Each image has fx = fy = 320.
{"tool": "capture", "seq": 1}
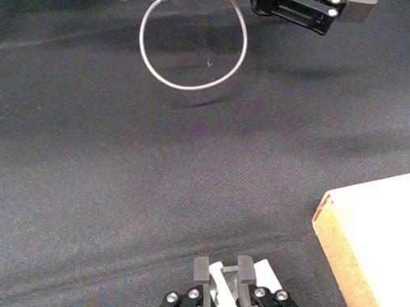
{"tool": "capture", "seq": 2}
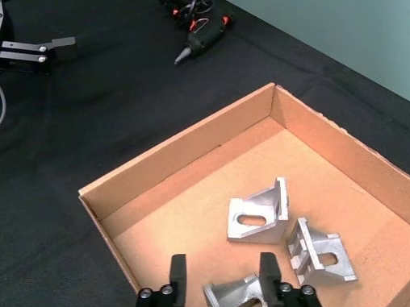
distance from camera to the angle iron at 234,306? 21.2 cm
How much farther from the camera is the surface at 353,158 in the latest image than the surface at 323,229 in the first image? 7.1 cm
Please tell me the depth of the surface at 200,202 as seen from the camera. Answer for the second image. 26.7 cm
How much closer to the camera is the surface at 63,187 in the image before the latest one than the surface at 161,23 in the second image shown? 22.0 cm
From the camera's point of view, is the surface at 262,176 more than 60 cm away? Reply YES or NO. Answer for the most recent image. NO
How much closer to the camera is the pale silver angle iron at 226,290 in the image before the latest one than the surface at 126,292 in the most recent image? 7.9 cm
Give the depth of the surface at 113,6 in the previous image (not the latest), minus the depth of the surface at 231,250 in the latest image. 13.8 cm
